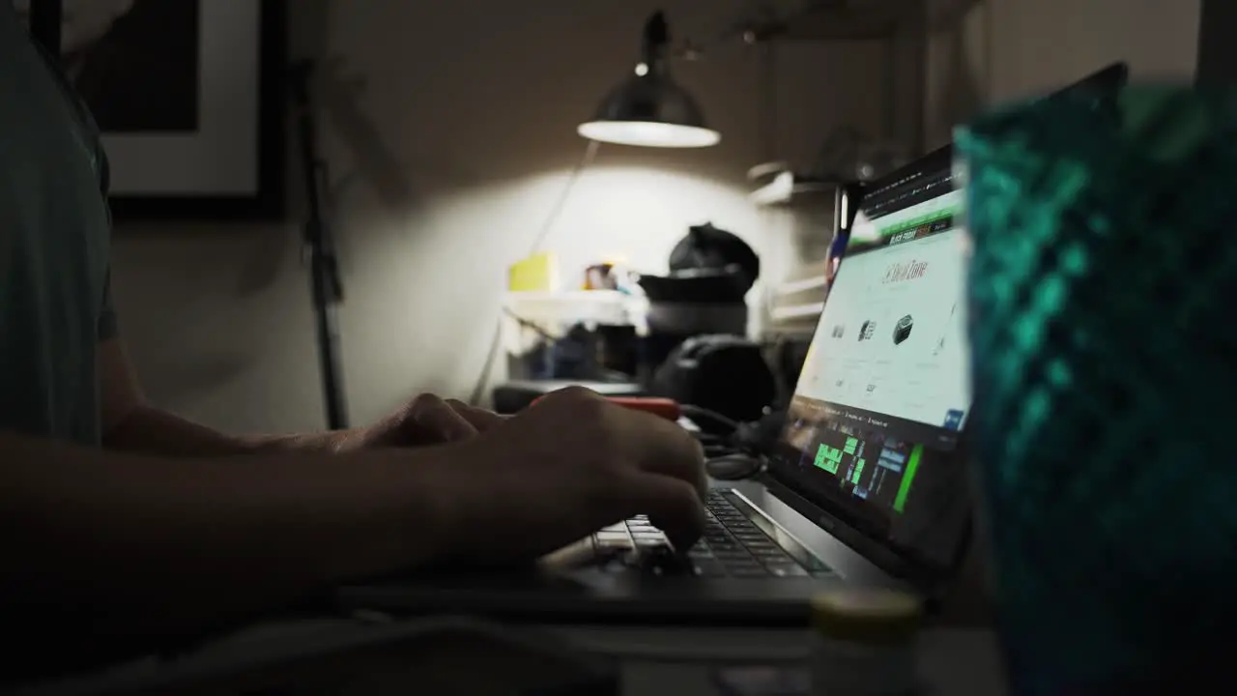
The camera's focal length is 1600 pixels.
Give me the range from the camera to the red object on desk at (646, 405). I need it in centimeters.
Somewhere near 133.2cm.
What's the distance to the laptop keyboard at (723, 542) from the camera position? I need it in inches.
That's 35.3in.
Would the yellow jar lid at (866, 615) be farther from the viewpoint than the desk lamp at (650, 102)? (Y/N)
N
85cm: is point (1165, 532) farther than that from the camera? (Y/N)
N
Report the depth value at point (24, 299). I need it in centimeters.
101.9cm.
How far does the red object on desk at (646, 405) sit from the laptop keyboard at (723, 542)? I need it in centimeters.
It's about 44.2cm.
